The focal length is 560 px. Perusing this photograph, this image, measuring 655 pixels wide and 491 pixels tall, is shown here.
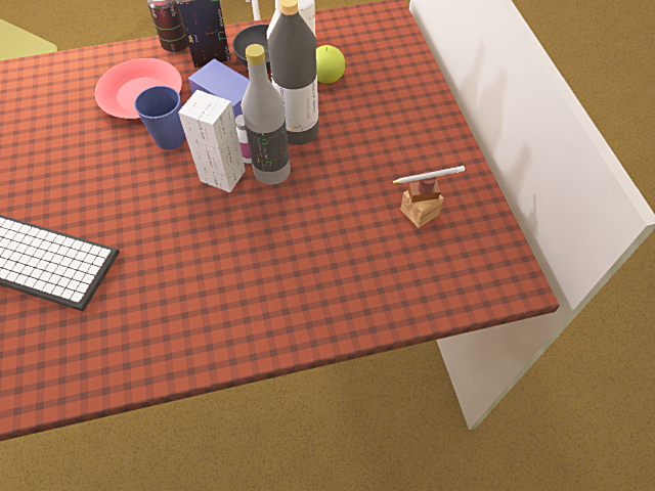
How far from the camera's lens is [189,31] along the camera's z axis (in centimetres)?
123.0

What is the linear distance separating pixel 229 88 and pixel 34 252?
50.1cm

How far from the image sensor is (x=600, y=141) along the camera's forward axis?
0.839 m

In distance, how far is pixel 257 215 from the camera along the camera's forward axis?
3.576ft

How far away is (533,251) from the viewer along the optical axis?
3.576ft

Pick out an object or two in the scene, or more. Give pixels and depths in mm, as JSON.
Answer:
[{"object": "cup", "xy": [158, 105], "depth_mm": 1161}, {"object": "bottle", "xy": [264, 122], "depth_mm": 979}, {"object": "plate", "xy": [131, 82], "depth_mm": 1284}]

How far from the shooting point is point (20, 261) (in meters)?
1.019

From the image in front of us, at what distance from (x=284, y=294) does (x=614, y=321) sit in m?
1.436

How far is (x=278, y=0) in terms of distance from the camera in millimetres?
1018

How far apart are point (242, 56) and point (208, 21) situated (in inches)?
4.46

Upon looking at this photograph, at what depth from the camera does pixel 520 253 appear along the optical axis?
1.040m

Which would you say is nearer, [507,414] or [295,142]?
[295,142]

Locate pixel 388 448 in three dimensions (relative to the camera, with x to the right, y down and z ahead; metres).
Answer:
(0.188, 0.628, 1.715)

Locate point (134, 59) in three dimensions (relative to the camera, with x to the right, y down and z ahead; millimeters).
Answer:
(-450, -433, 1294)

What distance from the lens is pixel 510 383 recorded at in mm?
1343

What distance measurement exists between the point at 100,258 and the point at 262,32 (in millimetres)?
667

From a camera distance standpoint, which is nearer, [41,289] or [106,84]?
[41,289]

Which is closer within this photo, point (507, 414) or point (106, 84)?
point (106, 84)
